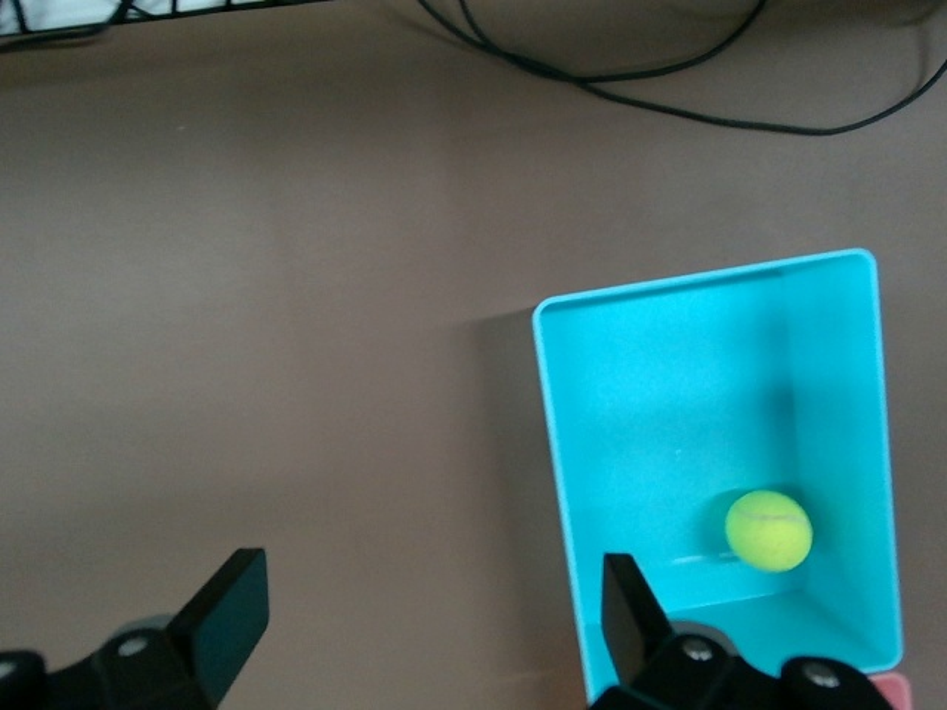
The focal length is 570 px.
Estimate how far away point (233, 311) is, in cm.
47.8
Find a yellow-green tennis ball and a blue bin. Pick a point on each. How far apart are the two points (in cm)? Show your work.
Yellow-green tennis ball: pixel (768, 531), depth ≈ 46.1 cm
Blue bin: pixel (672, 394), depth ≈ 49.9 cm
Gap across the image ≈ 12.8 cm
Depth gap = 49.9 − 46.1 = 3.8 cm
Distance = √(gap across the image² + depth gap²) = √(12.8² + 3.8²) = 13.4 cm
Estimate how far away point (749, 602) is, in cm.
52.1
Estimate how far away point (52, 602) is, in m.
0.507
